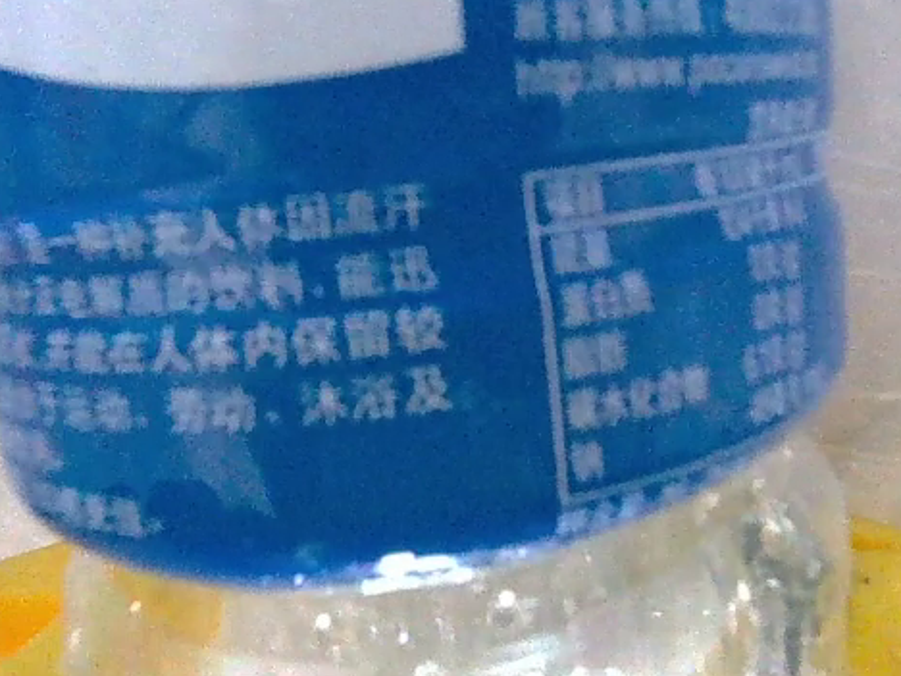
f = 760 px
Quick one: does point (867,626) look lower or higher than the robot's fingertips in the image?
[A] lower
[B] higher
A
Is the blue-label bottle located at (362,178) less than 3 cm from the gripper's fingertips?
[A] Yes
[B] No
B
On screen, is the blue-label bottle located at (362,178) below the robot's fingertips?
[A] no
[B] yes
A
